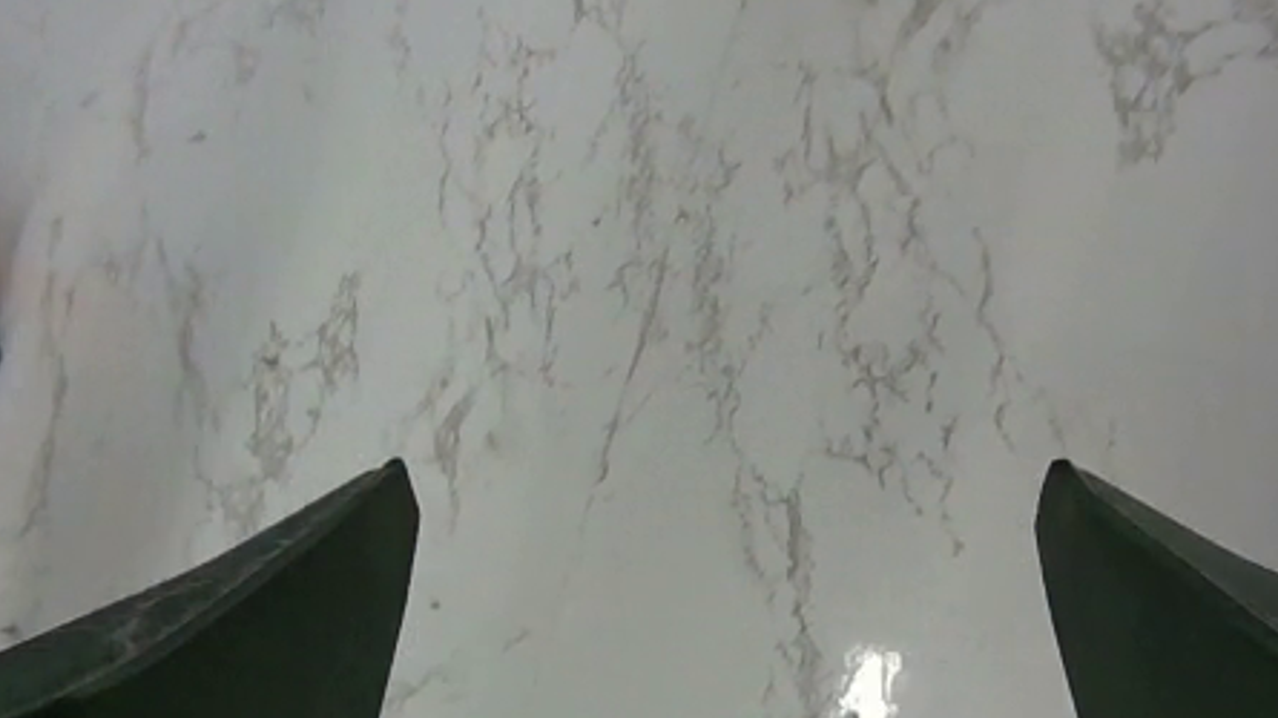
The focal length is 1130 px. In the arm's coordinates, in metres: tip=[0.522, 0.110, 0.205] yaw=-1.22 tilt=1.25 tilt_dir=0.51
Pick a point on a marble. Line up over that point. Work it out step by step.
Marble: at (745, 176)
Spot straight below the gripper: (1025, 624)
Error right in the image ≈ -0.081 m
Error up in the image ≈ 0.155 m
Image right, in the arm's axes = (cos(yaw), sin(yaw)) = (cos(-1.22), sin(-1.22)) = (0.344, -0.939)
Image up, in the arm's axes = (-sin(yaw), cos(yaw)) = (0.939, 0.344)
Move = error right × image right + error up × image up = -0.081 × (0.344, -0.939) + 0.155 × (0.939, 0.344) = (0.118, 0.129) m
Target = tip + move = (0.522, 0.110) + (0.118, 0.129) = (0.640, 0.239) m
Distance to move = √(0.118² + 0.129²) = 0.175 m
Lined up to begin with (within 0.02 m)? 0.175 ≥ 0.02, so no
